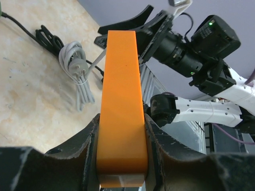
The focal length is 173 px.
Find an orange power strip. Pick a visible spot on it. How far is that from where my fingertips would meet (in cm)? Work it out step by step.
Where the fingertips would meet: at (122, 118), depth ≈ 14.9 cm
Orange power strip: at (121, 79), depth ≈ 13.6 cm
Ahead = object depth - fingertip depth = 13.6 - 14.9 = -1.3 cm
Right of the fingertips ≈ -0.1 cm
Down from the fingertips ≈ -3.2 cm
Distance = √(ahead² + right² + down²) = √((-1.3)² + (-0.1)² + (-3.2)²) = 3.5 cm
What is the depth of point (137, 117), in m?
0.116
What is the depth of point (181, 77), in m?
0.801
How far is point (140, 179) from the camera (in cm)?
10.3
